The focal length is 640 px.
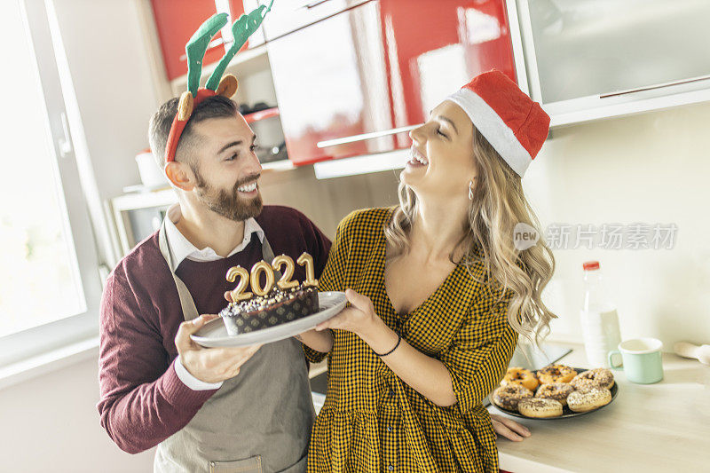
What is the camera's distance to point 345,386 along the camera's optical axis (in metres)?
1.28

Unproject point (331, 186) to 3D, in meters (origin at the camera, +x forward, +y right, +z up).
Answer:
(2.23, -0.08, 0.17)

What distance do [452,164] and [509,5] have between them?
1.23 feet

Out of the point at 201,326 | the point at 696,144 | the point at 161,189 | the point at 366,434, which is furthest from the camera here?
the point at 161,189

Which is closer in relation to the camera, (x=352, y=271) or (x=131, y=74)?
(x=352, y=271)

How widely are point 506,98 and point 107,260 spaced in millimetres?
1824

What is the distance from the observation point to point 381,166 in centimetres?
169

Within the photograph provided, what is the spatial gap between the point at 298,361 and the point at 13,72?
5.75 ft

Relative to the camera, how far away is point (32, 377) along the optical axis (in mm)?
2123

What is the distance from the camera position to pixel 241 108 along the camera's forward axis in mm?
2301

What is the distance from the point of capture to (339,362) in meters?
1.31

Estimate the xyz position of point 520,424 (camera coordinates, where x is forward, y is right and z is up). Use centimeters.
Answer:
(138, 36, -41)

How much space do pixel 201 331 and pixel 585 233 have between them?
1.18 metres

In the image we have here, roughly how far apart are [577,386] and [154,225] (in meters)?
1.48

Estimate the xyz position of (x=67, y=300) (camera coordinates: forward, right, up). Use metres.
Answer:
(2.47, -1.12, -0.25)

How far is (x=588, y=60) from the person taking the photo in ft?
4.22

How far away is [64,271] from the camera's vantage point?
2480 mm

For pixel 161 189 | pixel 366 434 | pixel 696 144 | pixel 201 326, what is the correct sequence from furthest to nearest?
1. pixel 161 189
2. pixel 696 144
3. pixel 366 434
4. pixel 201 326

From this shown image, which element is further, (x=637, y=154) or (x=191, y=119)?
(x=637, y=154)

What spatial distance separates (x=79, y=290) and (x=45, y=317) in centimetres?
16

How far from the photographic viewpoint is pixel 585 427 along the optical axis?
4.43 ft

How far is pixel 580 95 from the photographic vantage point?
1327 millimetres
